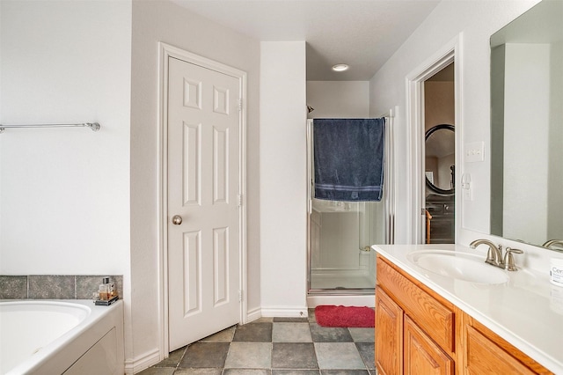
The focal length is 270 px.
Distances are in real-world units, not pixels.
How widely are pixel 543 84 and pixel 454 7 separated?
87cm

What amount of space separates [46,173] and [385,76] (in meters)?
2.94

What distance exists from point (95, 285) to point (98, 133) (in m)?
0.94

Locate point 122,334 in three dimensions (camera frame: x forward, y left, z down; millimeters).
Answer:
(1661, 968, 893)

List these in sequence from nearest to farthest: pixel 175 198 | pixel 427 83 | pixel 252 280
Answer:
1. pixel 175 198
2. pixel 252 280
3. pixel 427 83

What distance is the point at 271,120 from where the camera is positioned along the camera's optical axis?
93.4 inches

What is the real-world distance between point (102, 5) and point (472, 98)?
224 centimetres

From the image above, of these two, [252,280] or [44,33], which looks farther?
[252,280]

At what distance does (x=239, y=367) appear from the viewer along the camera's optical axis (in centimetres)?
173

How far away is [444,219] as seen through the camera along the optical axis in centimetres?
282

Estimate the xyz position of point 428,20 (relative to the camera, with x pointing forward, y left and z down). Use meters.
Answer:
(1.96, -1.06, -1.20)

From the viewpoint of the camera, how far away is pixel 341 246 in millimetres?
2691

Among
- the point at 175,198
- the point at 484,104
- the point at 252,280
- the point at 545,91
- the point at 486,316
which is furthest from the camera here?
the point at 252,280

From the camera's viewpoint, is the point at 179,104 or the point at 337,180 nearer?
the point at 179,104

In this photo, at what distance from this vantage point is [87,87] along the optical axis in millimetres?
1664

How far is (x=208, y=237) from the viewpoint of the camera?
2062 millimetres

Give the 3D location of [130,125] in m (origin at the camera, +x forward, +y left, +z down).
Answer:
(1.67, 0.93, -0.38)

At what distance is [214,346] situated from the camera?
1.96m

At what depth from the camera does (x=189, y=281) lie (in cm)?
197

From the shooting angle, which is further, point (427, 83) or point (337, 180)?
point (427, 83)

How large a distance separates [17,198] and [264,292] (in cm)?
185

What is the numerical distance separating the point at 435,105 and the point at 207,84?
7.76 ft

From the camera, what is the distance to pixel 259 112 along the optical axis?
2.36 metres
